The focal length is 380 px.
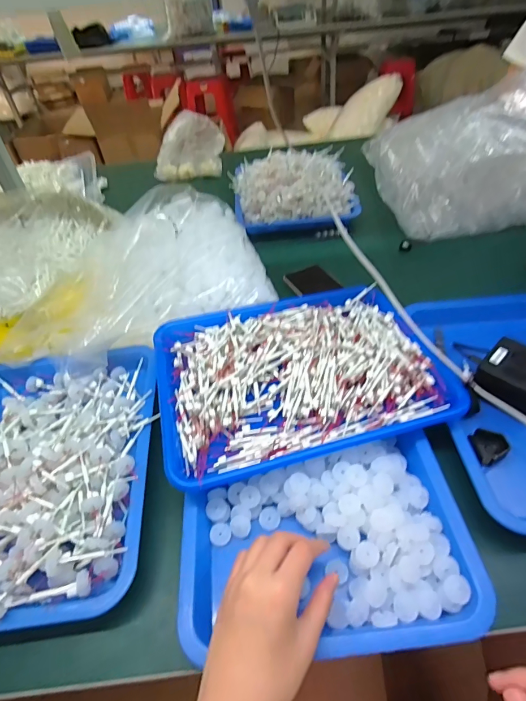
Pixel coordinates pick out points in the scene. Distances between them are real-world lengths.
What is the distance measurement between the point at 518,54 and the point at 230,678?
1.67 metres

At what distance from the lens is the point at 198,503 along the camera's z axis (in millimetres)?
388

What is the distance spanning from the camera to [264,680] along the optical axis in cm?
25.2

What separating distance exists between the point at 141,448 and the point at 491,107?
84.9cm

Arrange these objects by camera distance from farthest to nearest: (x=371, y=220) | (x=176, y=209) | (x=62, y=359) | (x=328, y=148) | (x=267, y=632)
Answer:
(x=328, y=148), (x=371, y=220), (x=176, y=209), (x=62, y=359), (x=267, y=632)

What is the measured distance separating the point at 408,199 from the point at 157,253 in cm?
48.1

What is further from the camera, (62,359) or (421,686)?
(421,686)

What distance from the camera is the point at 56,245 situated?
60.0cm

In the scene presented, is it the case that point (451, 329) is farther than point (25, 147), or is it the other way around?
point (25, 147)

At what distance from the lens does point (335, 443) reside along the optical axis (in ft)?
1.35

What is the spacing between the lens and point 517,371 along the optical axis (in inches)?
17.75

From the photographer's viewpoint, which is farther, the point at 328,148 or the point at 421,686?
the point at 328,148

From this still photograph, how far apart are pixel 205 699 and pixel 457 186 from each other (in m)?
0.80

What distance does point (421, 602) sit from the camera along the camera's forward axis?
0.32 metres

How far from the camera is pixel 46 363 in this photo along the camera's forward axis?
1.829 ft

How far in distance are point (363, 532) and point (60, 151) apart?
264.7 cm

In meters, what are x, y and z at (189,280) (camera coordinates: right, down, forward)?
(-0.111, -0.106, 0.578)

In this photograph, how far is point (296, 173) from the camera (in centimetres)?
81.5

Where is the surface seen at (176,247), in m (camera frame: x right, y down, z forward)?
(-0.133, -0.159, 0.590)

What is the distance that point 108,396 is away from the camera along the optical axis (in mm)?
517

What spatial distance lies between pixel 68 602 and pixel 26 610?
36 mm

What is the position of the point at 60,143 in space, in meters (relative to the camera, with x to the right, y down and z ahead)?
(-1.165, -1.192, 2.213)

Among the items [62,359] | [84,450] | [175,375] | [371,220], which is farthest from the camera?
[371,220]
